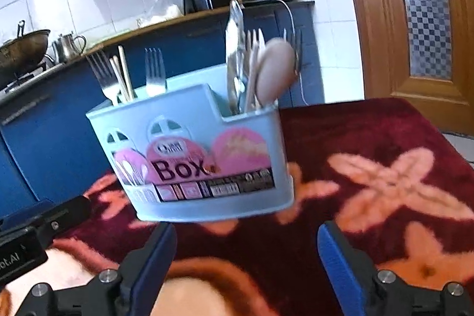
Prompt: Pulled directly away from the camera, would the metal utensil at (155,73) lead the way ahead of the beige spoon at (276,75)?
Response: yes

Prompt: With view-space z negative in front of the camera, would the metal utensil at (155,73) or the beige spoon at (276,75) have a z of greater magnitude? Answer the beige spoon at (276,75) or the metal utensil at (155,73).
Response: the metal utensil

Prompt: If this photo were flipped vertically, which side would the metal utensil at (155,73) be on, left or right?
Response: left

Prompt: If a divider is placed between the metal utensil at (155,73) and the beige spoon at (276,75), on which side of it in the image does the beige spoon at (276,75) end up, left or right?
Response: right

